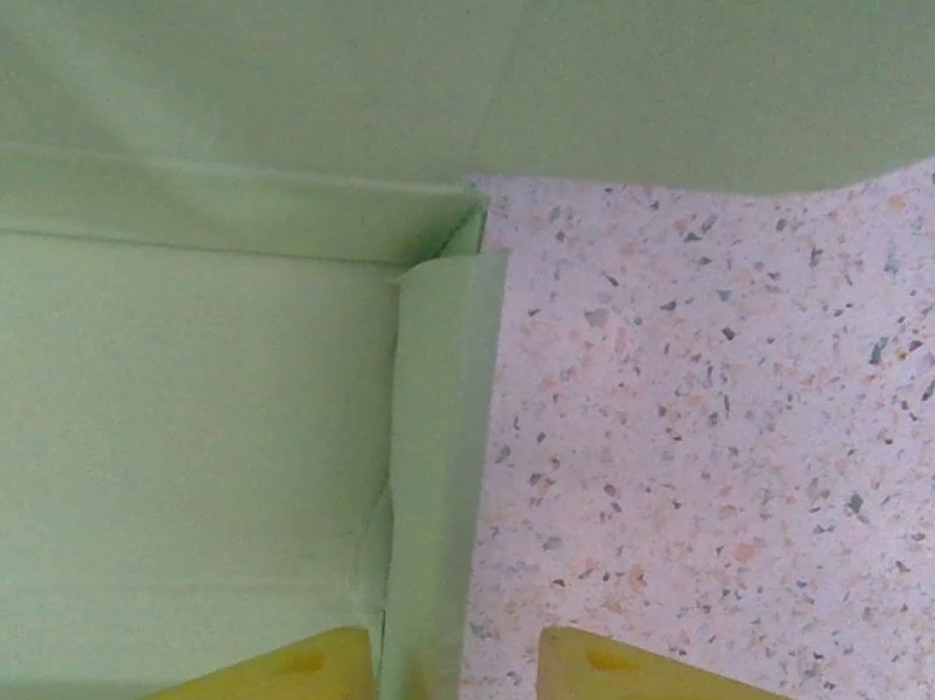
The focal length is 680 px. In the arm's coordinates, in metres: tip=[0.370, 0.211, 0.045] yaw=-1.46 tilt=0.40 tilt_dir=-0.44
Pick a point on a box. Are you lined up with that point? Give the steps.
Box: at (133, 438)
Going straight down, the gripper lands at: (442, 633)
Gap right in the image: about -0.046 m
Gap up in the image: about 0.028 m
Image right, in the arm's axes = (cos(yaw), sin(yaw)) = (cos(-1.46), sin(-1.46)) = (0.111, -0.994)
Image up, in the arm's axes = (-sin(yaw), cos(yaw)) = (0.994, 0.111)
Move = gap right * image right + gap up * image up = -0.046 * (0.111, -0.994) + 0.028 * (0.994, 0.111) = (0.023, 0.049) m
Goal = tip + move = (0.370, 0.211) + (0.023, 0.049) = (0.393, 0.260) m
Distance to move = sqrt(0.023^2 + 0.049^2) = 0.054 m
Lined up (within 0.02 m)? 0.054 >= 0.02, so no
